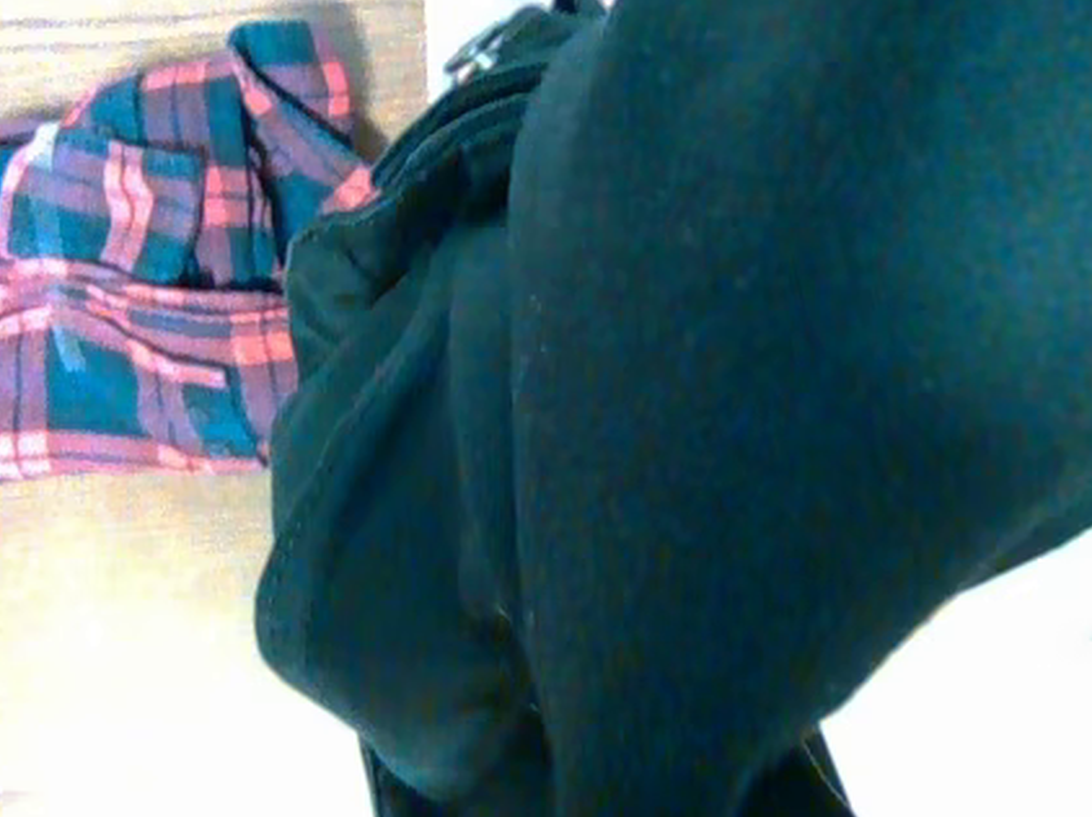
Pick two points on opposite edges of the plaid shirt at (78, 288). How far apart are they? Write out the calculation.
Real size ≈ 17.8 cm
Edges: (67, 111), (91, 472)
Size in pixels = √((91 - 67)² + (472 - 111)²) = 362 px
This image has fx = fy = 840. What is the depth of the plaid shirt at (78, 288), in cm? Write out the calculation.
Depth = focal length · real size / size in pixels = 840 · 17.8 / 362 = 41.3 cm
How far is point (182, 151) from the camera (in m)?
0.387
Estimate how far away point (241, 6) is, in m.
0.457
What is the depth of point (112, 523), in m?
0.434
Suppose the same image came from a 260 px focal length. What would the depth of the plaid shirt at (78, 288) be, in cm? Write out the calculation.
Depth = focal length · real size / size in pixels = 260 · 17.8 / 362 = 12.8 cm
